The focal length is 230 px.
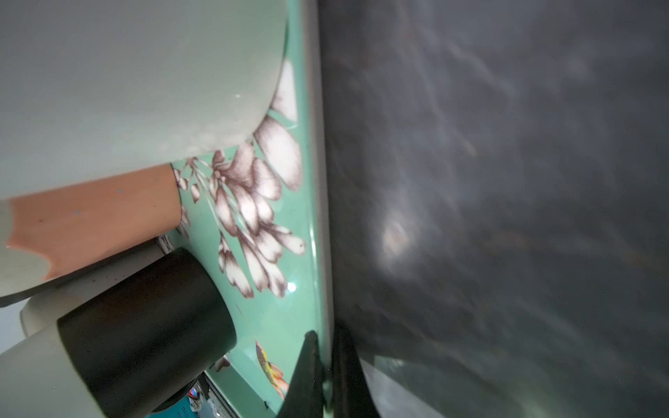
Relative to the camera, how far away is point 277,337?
0.131 metres

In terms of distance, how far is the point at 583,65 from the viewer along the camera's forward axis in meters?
0.034

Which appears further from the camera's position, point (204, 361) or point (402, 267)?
point (204, 361)

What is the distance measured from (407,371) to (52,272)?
0.553ft

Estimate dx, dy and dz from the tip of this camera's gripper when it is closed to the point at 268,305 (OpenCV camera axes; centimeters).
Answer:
(-3.1, -0.2, 3.0)

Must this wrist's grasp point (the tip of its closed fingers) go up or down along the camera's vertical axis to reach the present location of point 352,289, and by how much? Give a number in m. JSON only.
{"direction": "up", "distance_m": 0.023}

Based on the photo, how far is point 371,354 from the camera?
88mm

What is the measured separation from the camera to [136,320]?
0.140 metres

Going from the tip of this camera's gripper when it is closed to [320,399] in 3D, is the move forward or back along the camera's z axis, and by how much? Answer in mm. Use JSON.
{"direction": "back", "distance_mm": 32}

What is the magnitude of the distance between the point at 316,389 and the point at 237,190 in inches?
2.92

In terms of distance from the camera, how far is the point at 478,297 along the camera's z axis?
5.5cm

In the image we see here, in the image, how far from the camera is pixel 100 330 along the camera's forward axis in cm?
13.2

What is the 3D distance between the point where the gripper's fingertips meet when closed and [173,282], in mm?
121

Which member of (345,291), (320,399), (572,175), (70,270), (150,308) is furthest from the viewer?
(150,308)

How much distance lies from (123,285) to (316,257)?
155 millimetres

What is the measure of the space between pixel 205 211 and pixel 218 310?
0.245ft

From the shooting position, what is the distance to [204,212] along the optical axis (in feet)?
0.439

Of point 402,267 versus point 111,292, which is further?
point 111,292

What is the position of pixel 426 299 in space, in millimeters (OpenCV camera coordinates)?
(27, 24, 64)

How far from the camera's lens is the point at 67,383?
0.399ft

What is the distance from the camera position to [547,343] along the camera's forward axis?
1.93 inches

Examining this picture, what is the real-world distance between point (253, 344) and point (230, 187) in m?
0.114

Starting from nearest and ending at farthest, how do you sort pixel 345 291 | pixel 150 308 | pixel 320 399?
pixel 320 399, pixel 345 291, pixel 150 308

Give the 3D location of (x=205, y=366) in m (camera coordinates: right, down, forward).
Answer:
(-0.087, 0.107, 0.168)

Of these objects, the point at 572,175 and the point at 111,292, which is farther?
the point at 111,292

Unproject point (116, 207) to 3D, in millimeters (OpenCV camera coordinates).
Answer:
(-112, 0, 124)
